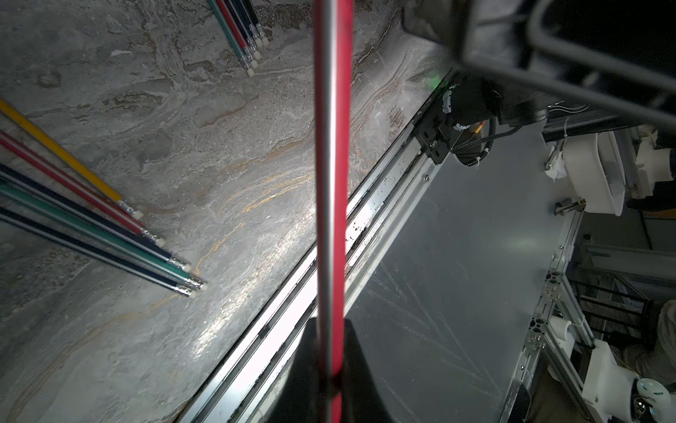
Say whether the red pencil seen at column 333, row 154 is located less than 3 cm from the camera that shot this.
No.
Compute the norm of the vector from point column 108, row 99 to the red pencil seen at column 333, row 154.
23.8 cm.
Along the viewing direction, how far away is point column 216, row 210?
22.8 cm.
How much distance separates the camera from point column 99, row 250?
18.5 cm.
What's the z-distance of point column 68, row 166 from the camera?
18.0 cm.
point column 217, row 39 further from lens than point column 302, row 64
No.
Measure point column 385, row 382 to point column 68, row 166, straight line.
39.6 cm.
